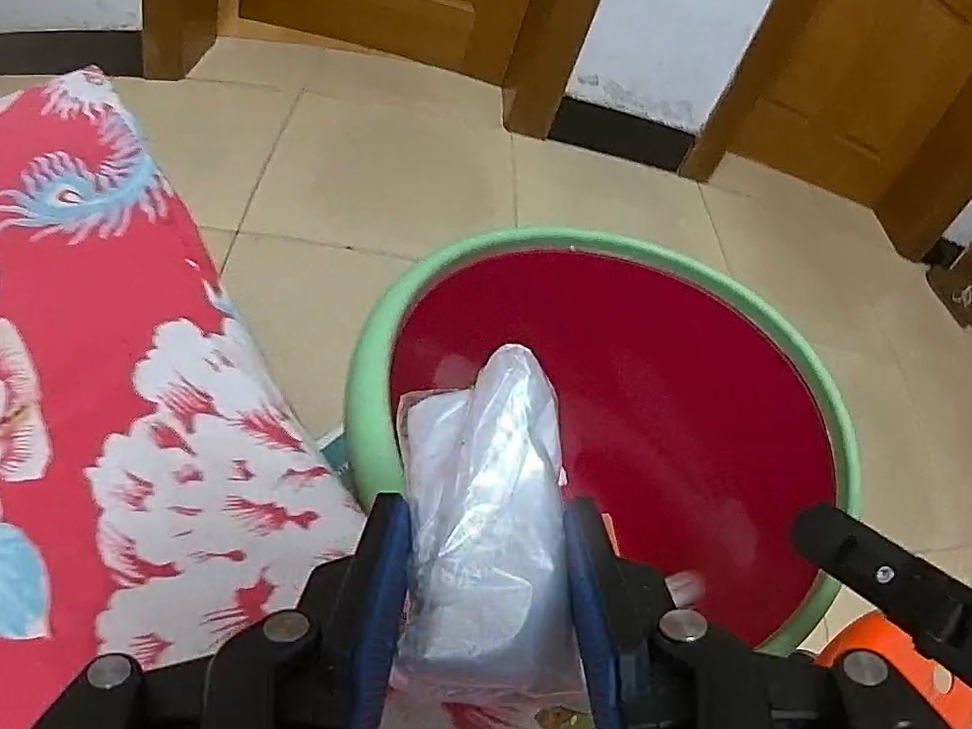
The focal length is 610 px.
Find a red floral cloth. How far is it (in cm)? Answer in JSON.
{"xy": [3, 436], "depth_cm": 15.6}
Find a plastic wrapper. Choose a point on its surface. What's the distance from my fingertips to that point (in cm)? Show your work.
Where the fingertips would meet: at (493, 517), depth ≈ 13.1 cm
Plastic wrapper: at (490, 588), depth ≈ 10.3 cm
Forward = object depth − fingertip depth = 10.3 − 13.1 = -2.8 cm
Right of the fingertips ≈ -0.1 cm
Down from the fingertips ≈ 0.6 cm
Total distance = √(forward² + right² + down²) = √((-2.8)² + (-0.1)² + 0.6²) = 2.9 cm
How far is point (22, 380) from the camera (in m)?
0.17
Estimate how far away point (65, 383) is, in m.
0.17
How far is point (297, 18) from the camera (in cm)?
137.2
